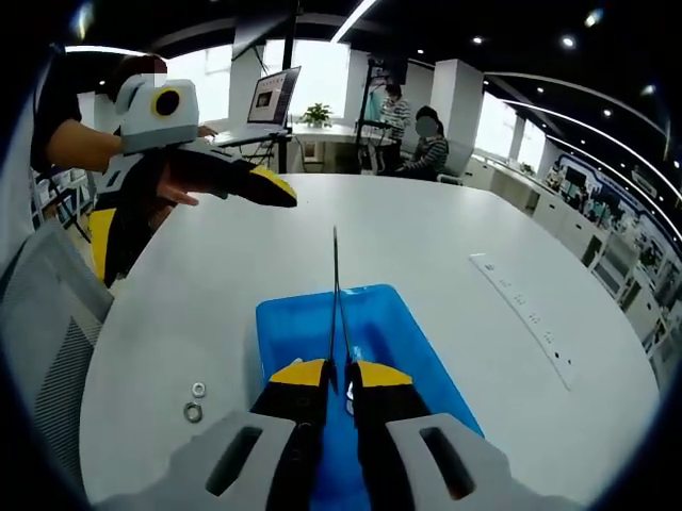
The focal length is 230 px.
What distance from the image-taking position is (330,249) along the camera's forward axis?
12.99 inches

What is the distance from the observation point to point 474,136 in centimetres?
330.5

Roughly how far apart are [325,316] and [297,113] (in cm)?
426.7

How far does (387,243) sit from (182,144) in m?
0.316

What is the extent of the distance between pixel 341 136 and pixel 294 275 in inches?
77.23

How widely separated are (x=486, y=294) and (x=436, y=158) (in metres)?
1.825

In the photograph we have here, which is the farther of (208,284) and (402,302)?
(208,284)

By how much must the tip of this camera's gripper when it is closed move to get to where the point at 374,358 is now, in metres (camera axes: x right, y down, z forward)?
(0.026, 0.030, 0.068)

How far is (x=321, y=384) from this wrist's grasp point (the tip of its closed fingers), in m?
0.047

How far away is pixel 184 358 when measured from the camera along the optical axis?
16.2 centimetres

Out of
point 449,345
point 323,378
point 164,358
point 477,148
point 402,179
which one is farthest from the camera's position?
point 477,148

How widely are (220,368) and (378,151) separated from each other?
7.584 ft

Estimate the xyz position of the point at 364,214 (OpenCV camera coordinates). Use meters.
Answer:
(0.045, -0.091, 0.442)

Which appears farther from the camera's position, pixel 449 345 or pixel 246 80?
pixel 246 80

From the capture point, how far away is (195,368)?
15.7 centimetres

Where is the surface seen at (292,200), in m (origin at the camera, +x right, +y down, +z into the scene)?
(-0.040, -0.047, 0.173)

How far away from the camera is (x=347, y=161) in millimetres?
2489

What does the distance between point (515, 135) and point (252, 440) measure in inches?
255.66

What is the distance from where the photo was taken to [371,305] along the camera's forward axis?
206 millimetres

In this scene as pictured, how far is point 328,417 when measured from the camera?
143 mm

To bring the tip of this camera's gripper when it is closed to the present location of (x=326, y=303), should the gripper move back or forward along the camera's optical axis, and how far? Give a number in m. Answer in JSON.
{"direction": "forward", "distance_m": 0.063}

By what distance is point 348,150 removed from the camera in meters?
2.411

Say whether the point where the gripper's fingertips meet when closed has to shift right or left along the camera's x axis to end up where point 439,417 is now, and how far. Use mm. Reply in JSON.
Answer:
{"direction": "right", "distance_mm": 28}

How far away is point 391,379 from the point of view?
0.086 meters

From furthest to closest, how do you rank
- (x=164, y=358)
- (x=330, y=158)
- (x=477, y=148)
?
1. (x=477, y=148)
2. (x=330, y=158)
3. (x=164, y=358)

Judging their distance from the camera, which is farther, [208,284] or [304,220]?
[304,220]

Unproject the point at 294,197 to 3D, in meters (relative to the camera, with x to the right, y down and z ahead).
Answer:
(-0.038, -0.050, 0.173)
